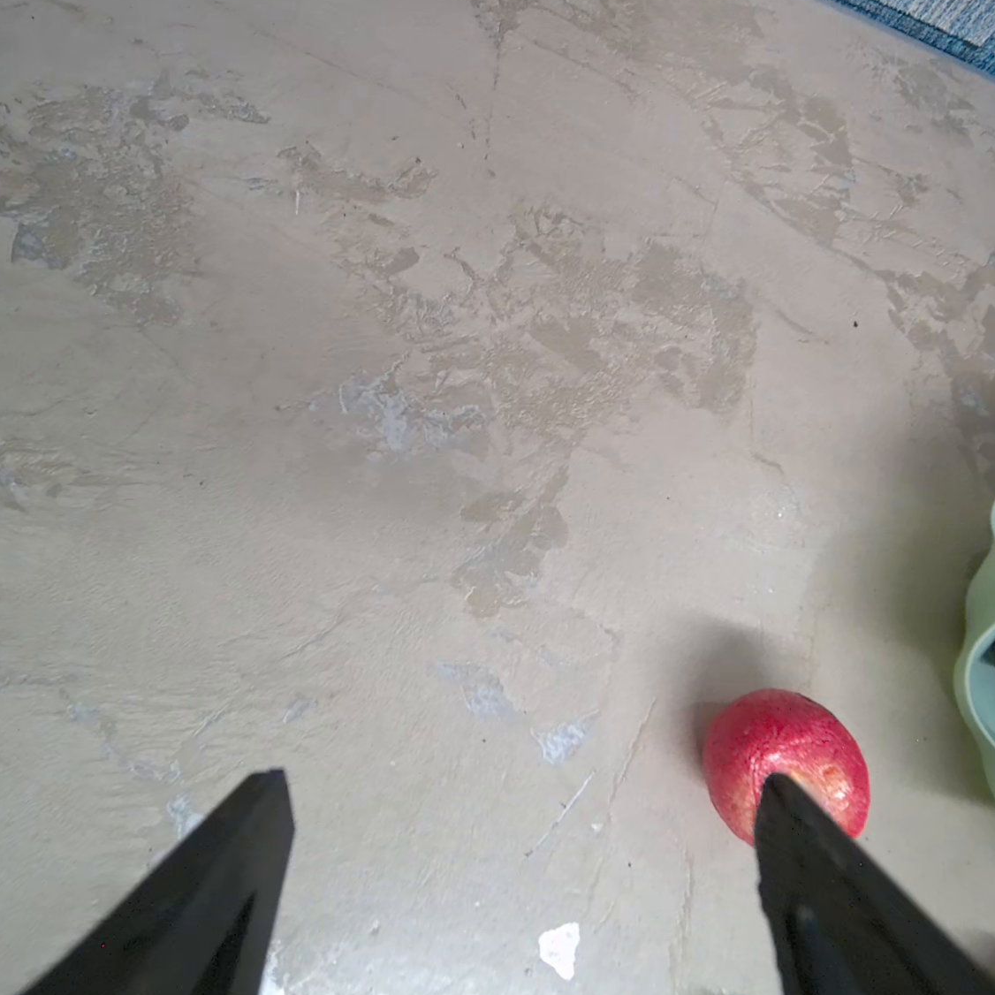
On a round trip from its current spot to the red apple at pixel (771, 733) and back, does the gripper's return leg head left in the camera view?
yes
Sliding the red apple straight sideways out of the frame, which way is the longer trip, left or right?
left
